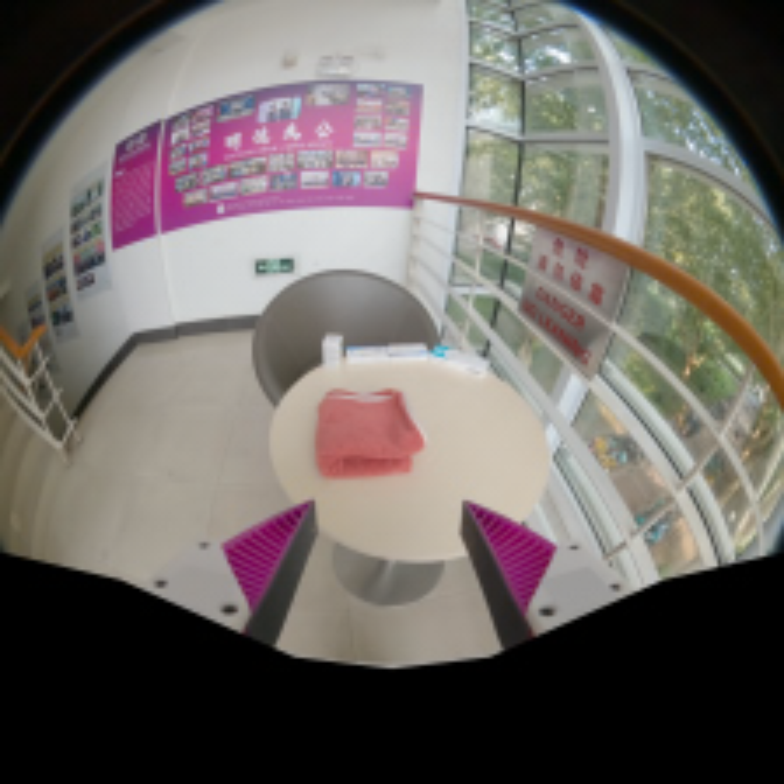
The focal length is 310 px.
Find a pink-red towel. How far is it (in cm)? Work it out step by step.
Pixel: (372, 435)
Edges: (316, 432), (421, 432)
Apparent size = 421 - 316 = 105 px
Physical size ≈ 18.5 cm
Depth = focal length · physical size / apparent size = 310 · 18.5 / 105 = 54.6 cm
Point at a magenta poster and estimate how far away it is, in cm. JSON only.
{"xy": [309, 145], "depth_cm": 167.1}
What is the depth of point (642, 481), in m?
1.223
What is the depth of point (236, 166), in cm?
163.4
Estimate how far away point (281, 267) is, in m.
2.285
